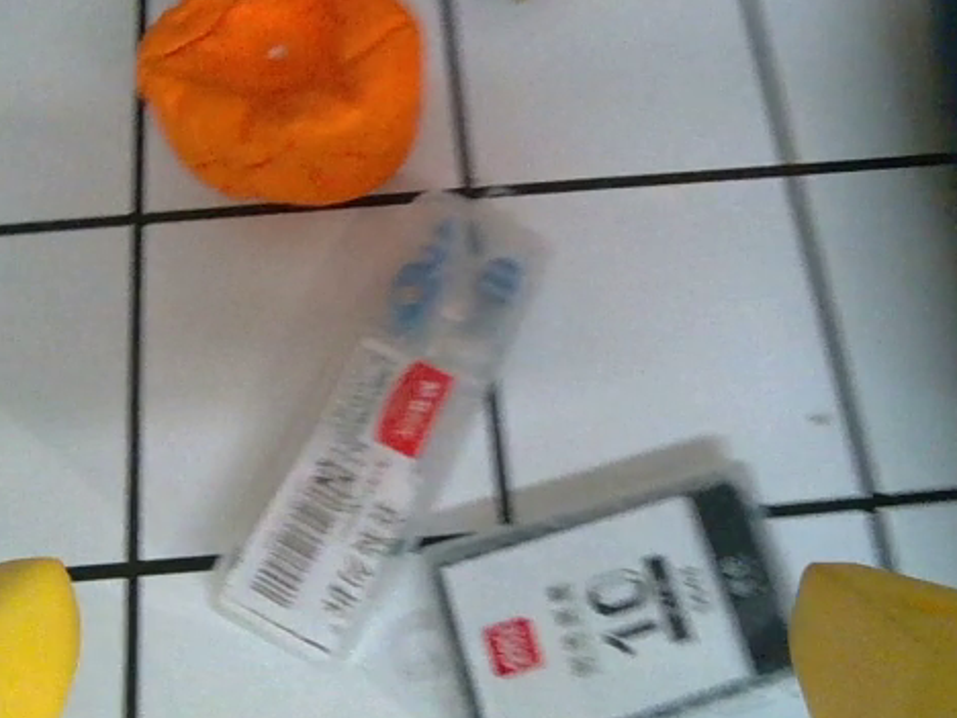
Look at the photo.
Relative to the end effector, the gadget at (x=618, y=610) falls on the right.
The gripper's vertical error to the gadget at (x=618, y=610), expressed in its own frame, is 0.088 metres down.
